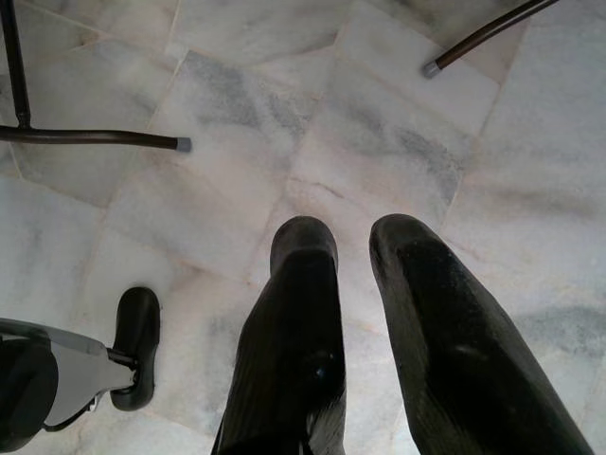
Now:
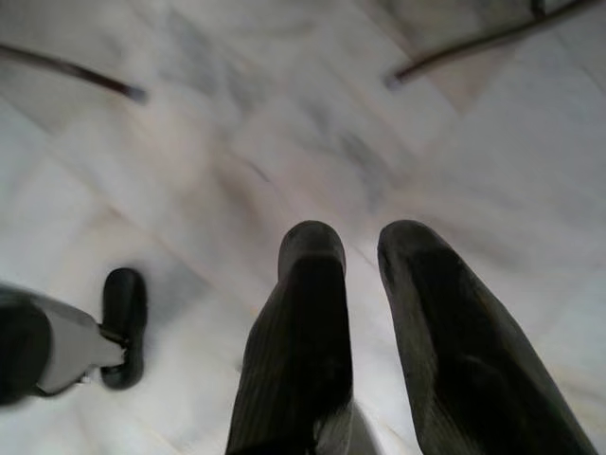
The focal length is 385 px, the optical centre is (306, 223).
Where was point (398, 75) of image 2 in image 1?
[433, 63]
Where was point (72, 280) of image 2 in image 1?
[170, 349]
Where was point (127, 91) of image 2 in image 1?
[170, 143]
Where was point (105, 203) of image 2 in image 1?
[182, 262]
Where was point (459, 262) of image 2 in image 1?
on the gripper
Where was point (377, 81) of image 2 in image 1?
[415, 74]
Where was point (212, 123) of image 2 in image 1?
[267, 154]
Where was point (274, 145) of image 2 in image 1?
[335, 160]
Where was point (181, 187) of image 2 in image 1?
[255, 225]
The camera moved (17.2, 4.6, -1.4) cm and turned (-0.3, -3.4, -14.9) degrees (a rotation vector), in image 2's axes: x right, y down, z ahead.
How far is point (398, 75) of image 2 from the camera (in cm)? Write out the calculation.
Match in image 1: (433, 63)
Lens distortion: small
With the camera's turn undone = (433, 63) rotated by (0.3, 3.4, 14.9) degrees = (497, 99)
Parallax in x = 497 − 398 = 99 px
Pixels from centre = 497 − 306 = 191 px
Depth = (focal length × move right − pixels from centre × move ahead) ÷ parallax = (385 × 17.2 − 191 × (-1.4)) ÷ 99 = (6622 − (-267.4)) ÷ 99 = 6889.4 ÷ 99 = 69.6 cm
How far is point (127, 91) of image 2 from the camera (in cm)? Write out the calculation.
Match in image 1: (170, 143)
Lens distortion: small
With the camera's turn undone = (170, 143) rotated by (0.3, 3.4, 14.9) degrees = (220, 113)
Parallax in x = 220 − 127 = 93 px
Pixels from centre = 220 − 306 = -86 px
Depth = (focal length × move right − pixels from centre × move ahead) ÷ parallax = (385 × 17.2 − (-86) × (-1.4)) ÷ 93 = (6622 − 120.4) ÷ 93 = 6501.6 ÷ 93 = 69.9 cm
